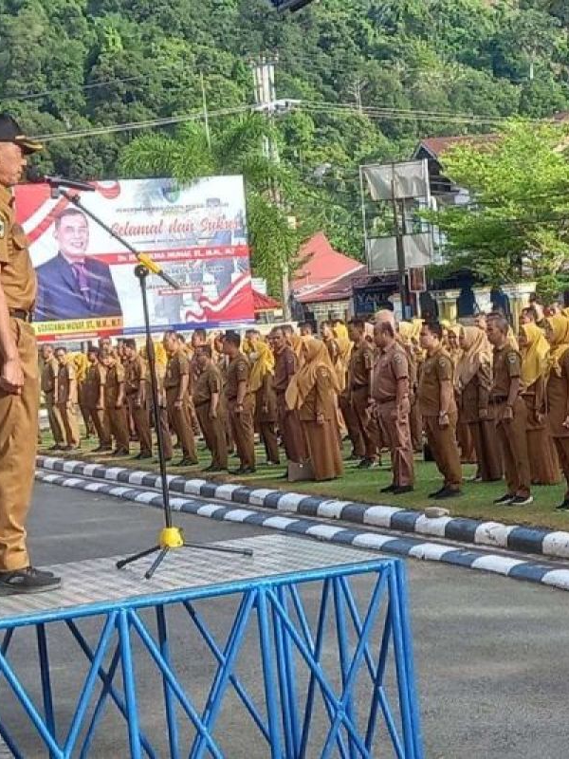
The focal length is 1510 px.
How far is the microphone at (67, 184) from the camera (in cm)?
696.1
